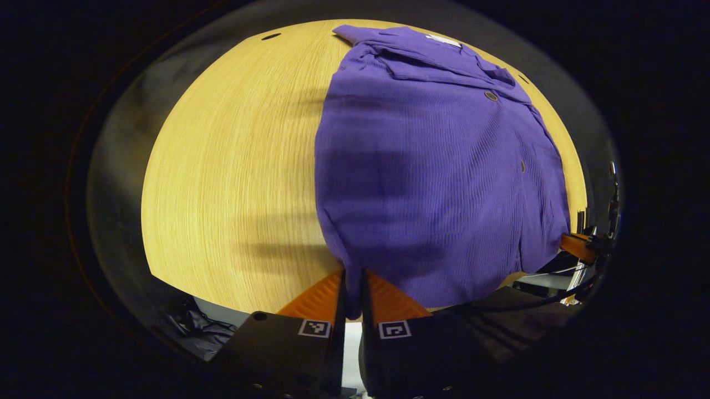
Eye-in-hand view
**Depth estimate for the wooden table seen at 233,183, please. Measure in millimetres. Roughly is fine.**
151 millimeters

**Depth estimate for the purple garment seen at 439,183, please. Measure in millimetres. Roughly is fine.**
144 millimeters

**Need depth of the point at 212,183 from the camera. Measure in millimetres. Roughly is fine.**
151 millimeters

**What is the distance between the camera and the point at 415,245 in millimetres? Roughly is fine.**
140 millimeters

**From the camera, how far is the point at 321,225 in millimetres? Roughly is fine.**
143 millimeters

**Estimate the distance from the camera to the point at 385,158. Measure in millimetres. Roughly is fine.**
148 millimeters

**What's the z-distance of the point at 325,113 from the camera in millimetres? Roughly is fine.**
156 millimeters

